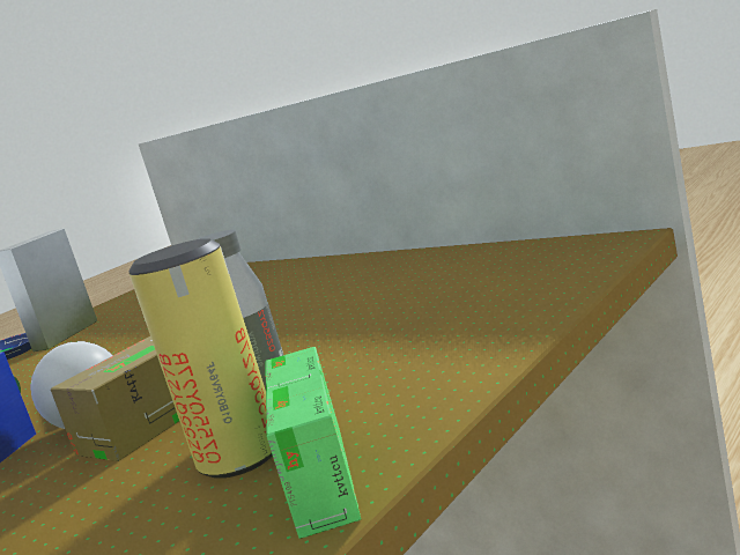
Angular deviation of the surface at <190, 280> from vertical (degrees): 0 deg
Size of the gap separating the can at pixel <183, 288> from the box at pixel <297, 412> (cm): 0.5 cm
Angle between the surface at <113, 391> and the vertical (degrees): 0 deg
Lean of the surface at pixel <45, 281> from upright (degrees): 0 deg
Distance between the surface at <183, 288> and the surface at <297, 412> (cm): 10.1 cm
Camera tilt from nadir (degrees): 76 deg
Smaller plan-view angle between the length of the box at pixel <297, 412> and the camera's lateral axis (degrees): 82 deg
